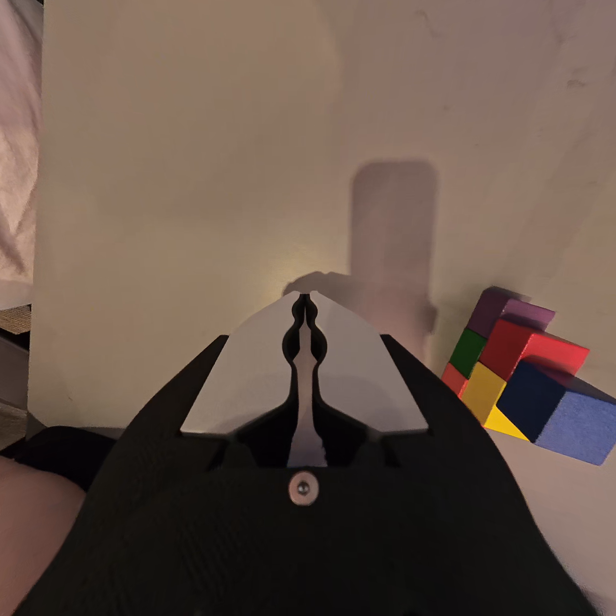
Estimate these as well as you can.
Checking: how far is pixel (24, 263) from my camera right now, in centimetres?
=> 24.5
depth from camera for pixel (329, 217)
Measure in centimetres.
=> 16.0
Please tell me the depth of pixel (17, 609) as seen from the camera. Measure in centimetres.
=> 4.0
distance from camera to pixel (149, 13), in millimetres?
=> 146
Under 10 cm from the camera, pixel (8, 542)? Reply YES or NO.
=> NO
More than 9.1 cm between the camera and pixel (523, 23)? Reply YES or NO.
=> YES
